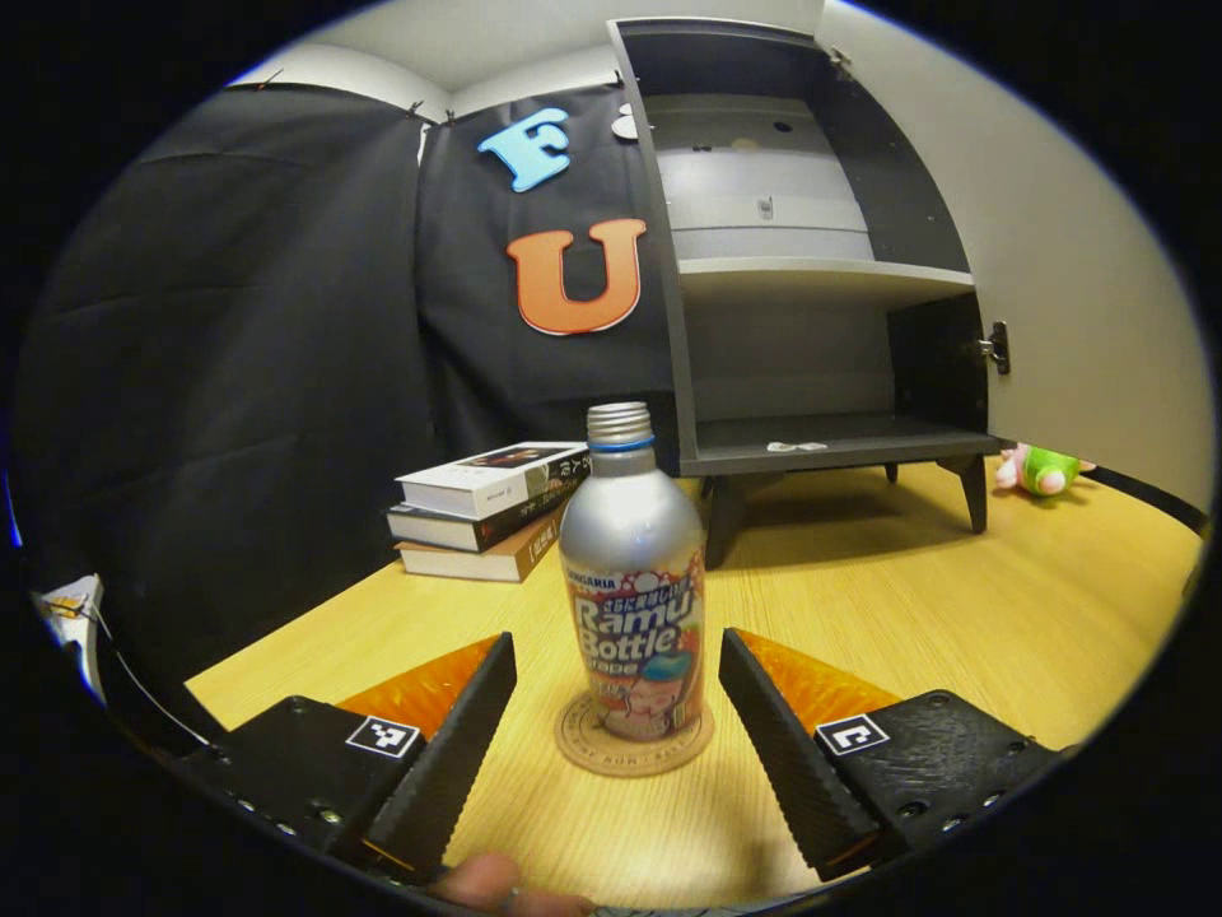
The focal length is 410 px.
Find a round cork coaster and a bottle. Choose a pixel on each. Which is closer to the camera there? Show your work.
Round cork coaster: at (610, 755), depth ≈ 17.5 cm
Bottle: at (633, 526), depth ≈ 15.3 cm
Compare the depths: 15.3 < 17.5
Answer: bottle
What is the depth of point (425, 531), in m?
0.428
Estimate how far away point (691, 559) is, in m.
0.161
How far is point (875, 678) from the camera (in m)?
0.203
